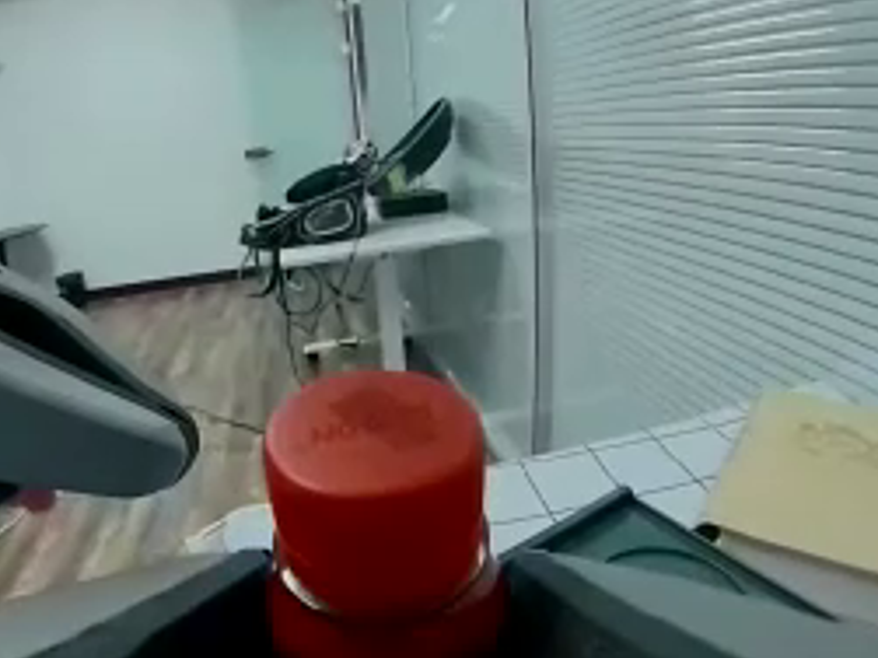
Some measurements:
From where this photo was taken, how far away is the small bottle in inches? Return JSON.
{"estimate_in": 2.7}
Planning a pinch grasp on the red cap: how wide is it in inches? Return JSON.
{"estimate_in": 1.1}
